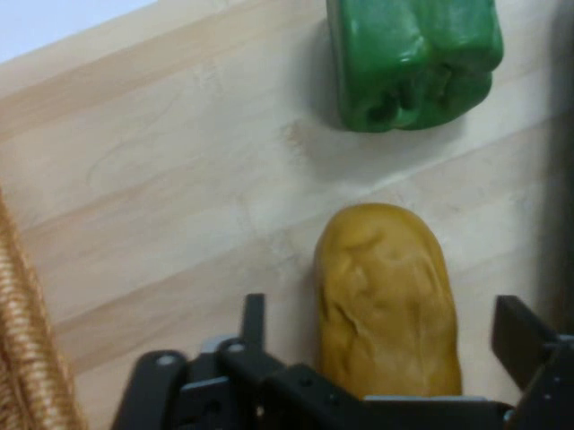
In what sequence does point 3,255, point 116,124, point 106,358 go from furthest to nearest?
point 116,124 → point 106,358 → point 3,255

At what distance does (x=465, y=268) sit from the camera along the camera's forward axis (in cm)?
23.9

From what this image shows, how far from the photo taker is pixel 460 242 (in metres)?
0.24

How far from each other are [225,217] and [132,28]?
0.12m

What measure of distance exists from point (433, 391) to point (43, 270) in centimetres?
17.6

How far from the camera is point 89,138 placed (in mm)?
266

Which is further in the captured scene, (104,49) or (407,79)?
(104,49)

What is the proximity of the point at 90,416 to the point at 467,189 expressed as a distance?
0.629 ft

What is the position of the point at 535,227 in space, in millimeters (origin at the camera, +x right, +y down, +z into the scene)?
(110, 6, 242)

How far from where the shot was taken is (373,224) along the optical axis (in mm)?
196

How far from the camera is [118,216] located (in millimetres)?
254

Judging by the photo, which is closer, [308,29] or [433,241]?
[433,241]

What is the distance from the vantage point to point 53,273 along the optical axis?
0.812ft

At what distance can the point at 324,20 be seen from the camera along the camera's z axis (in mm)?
279

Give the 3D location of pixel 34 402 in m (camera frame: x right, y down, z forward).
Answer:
(-0.072, 0.054, 0.156)

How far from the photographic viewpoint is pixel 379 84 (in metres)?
0.21

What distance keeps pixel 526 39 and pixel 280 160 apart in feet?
0.44

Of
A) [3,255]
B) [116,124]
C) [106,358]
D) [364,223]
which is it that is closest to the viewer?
[3,255]

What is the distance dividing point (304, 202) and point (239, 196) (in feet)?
0.10

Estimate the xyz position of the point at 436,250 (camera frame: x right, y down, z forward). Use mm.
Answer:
(54, 13, 197)

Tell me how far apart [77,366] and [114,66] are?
0.482 ft

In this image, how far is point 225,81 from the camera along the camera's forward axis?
0.27 metres

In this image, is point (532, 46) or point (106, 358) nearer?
point (106, 358)
